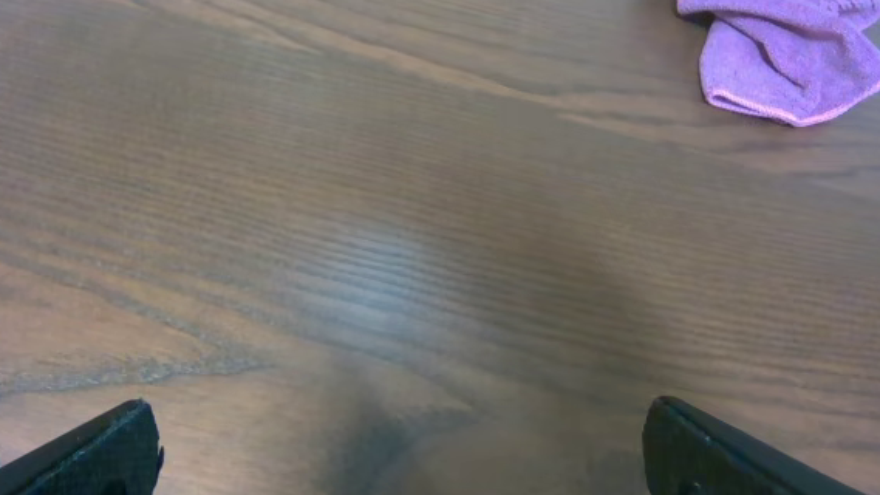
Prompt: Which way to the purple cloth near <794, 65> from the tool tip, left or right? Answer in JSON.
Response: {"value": "right"}

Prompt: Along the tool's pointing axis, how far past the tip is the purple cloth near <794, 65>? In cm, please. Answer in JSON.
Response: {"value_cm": 27.0}

